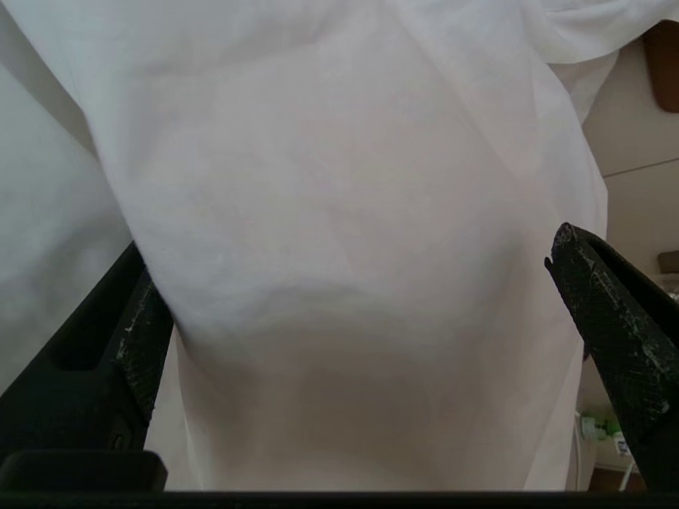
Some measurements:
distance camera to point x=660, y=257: 681 mm.
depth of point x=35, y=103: 92 mm.
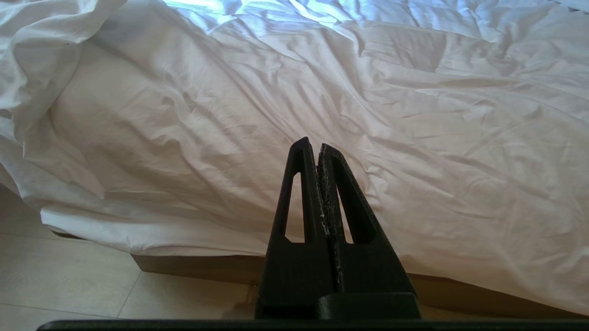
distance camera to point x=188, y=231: 553 mm.
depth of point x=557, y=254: 394 mm.
